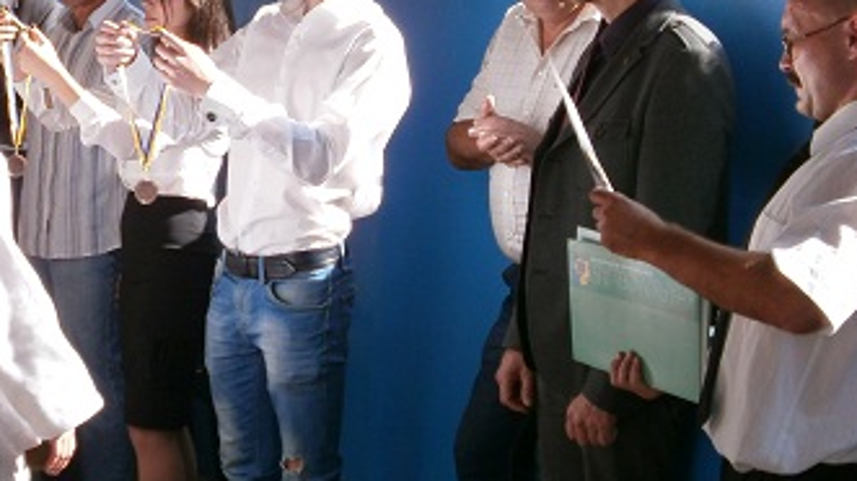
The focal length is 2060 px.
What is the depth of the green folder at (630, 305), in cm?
333.0
